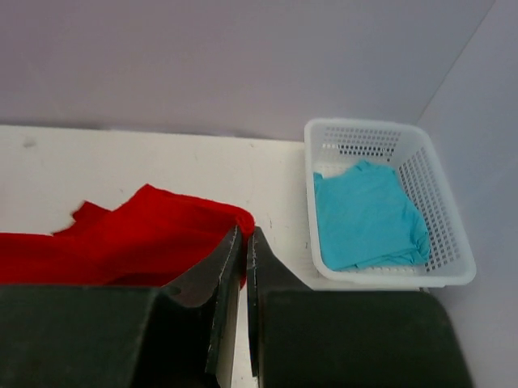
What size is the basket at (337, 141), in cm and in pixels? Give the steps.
Real size: about 27.1 cm
Opposite edges: (308, 206), (453, 199)
Size in the image = sqrt((453 - 308)^2 + (206 - 199)^2) = 145 px
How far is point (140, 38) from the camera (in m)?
0.567
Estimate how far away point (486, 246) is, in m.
0.500
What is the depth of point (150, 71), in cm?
62.5
